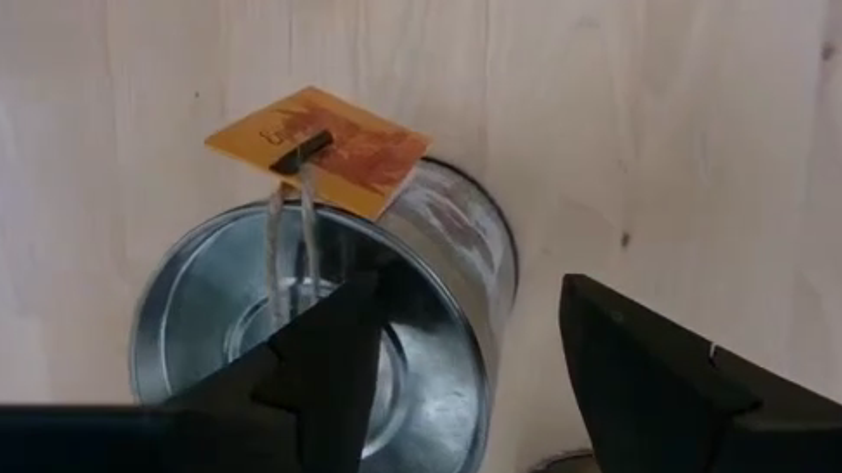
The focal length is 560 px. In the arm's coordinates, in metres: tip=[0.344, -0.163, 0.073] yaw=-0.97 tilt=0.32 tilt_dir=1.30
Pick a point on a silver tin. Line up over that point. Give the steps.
Silver tin: at (440, 229)
Going straight down, the gripper lands at: (469, 297)
Error right in the image ≈ -0.008 m
Error up in the image ≈ 0.011 m
Image right, in the arm's axes = (cos(yaw), sin(yaw)) = (cos(-0.97), sin(-0.97)) = (0.565, -0.825)
Image up, in the arm's axes = (-sin(yaw), cos(yaw)) = (0.825, 0.565)
Move = error right * image right + error up * image up = -0.008 * (0.565, -0.825) + 0.011 * (0.825, 0.565) = (0.005, 0.013) m
New position = tip + move = (0.344, -0.163) + (0.005, 0.013) = (0.349, -0.150) m
Distance to move = sqrt(0.005^2 + 0.013^2) = 0.014 m
Lined up to begin with (within 0.02 m)? 0.014 < 0.02, so yes
